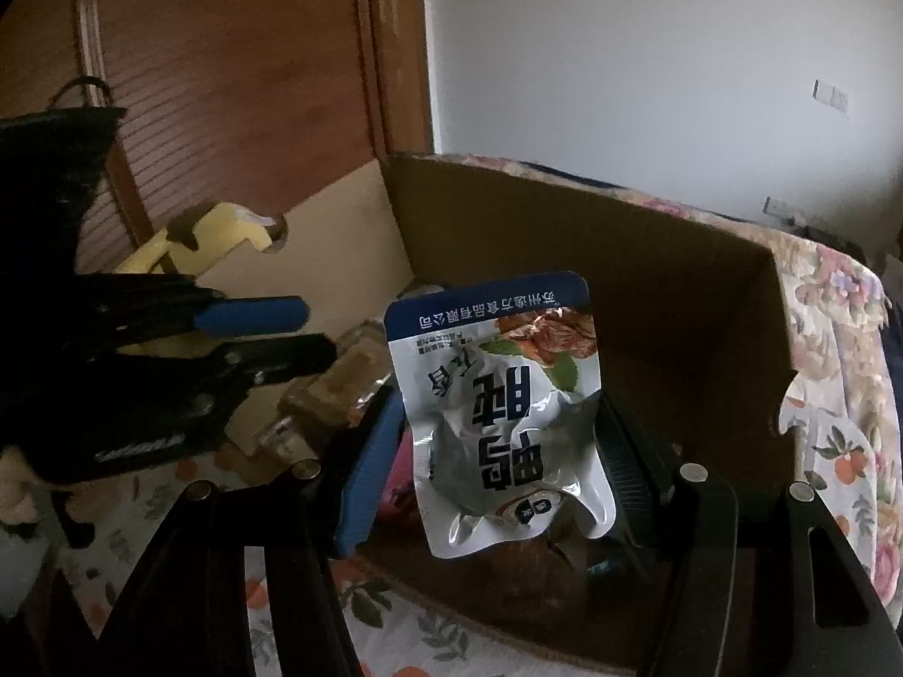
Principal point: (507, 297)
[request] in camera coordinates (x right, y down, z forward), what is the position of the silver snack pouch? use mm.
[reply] (-1, 21, 115)
